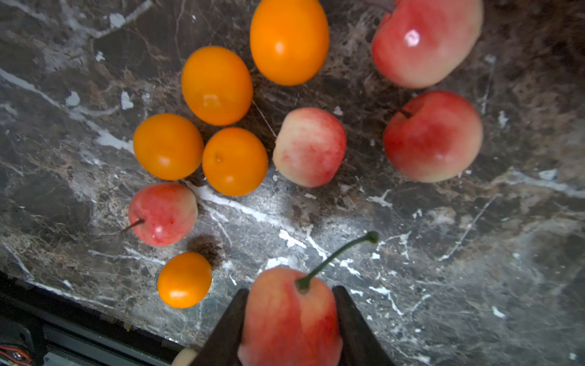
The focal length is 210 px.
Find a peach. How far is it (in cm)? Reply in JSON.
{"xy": [311, 140], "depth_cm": 8.4}
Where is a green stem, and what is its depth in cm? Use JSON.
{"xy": [370, 237], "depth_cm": 12.6}
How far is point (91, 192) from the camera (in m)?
0.152
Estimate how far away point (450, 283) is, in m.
0.131
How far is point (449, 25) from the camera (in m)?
0.067
